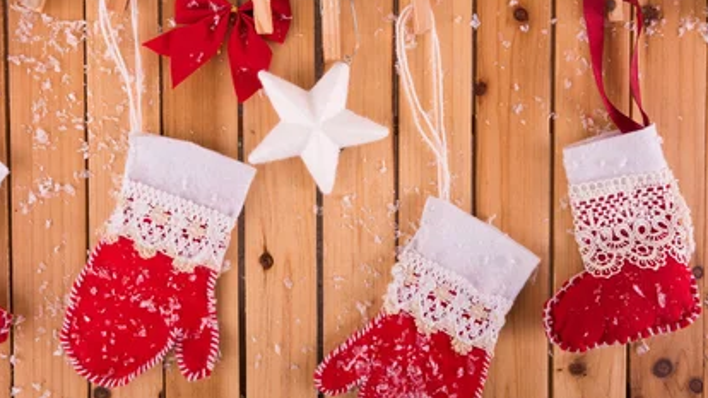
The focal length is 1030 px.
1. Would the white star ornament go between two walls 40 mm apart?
No.
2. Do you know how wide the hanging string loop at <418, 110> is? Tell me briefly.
Around 21 mm, I'd say.
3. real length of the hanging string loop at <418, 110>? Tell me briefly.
Maybe 115 mm.
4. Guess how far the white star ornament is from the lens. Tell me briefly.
568 mm from the camera.
